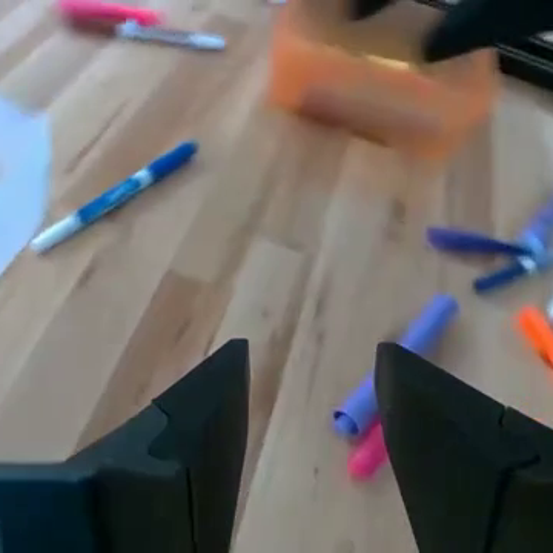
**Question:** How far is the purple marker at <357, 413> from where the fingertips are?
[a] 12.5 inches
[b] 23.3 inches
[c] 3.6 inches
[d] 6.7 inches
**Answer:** d

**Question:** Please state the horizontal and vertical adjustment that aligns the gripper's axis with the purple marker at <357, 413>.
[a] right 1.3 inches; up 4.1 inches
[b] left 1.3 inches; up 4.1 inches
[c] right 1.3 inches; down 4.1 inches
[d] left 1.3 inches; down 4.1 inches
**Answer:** c

